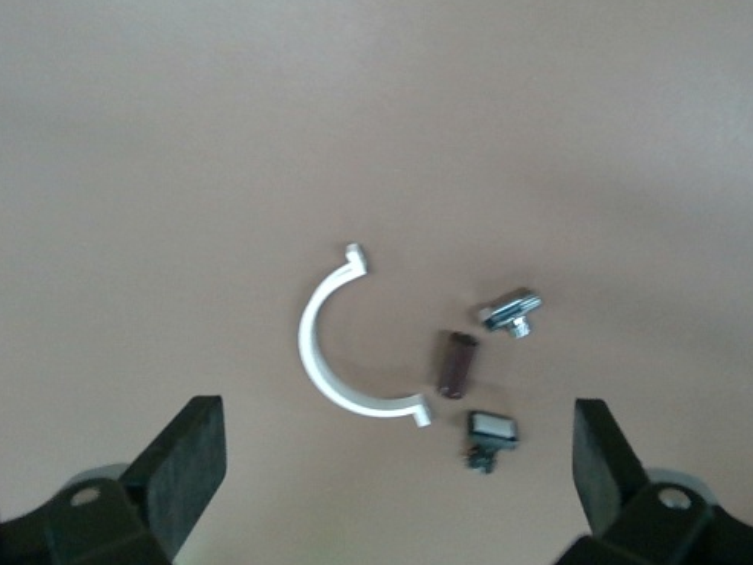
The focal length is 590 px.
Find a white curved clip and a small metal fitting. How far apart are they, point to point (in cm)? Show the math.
White curved clip: at (333, 388), depth ~ 59.9 cm
Small metal fitting: at (507, 312), depth ~ 57.9 cm
Gap in the image plane ~ 19.2 cm
Depth gap = 59.9 - 57.9 = 2.0 cm
Straight-line distance = sqrt(gap in the image plane**2 + depth gap**2) = sqrt(19.2**2 + 2.0**2) = 19.3 cm
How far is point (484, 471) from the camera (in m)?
0.619
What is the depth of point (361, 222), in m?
0.580
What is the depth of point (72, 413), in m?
0.625
